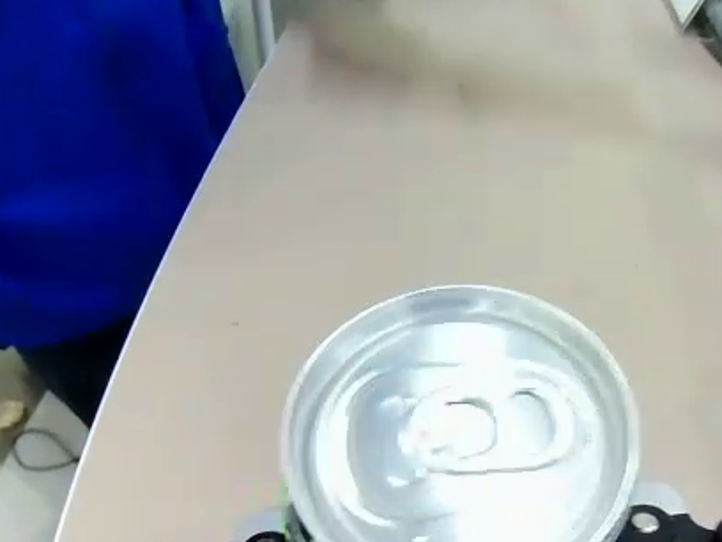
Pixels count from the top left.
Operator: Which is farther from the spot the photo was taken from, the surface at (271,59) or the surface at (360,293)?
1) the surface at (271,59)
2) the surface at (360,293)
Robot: 1
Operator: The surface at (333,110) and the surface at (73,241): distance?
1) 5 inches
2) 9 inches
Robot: 2
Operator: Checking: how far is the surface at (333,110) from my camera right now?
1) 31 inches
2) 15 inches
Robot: 2
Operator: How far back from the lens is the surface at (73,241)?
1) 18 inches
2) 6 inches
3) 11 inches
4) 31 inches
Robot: 1
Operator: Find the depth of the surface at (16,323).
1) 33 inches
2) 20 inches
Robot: 2
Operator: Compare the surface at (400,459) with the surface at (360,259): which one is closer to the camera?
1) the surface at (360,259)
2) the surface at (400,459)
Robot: 2
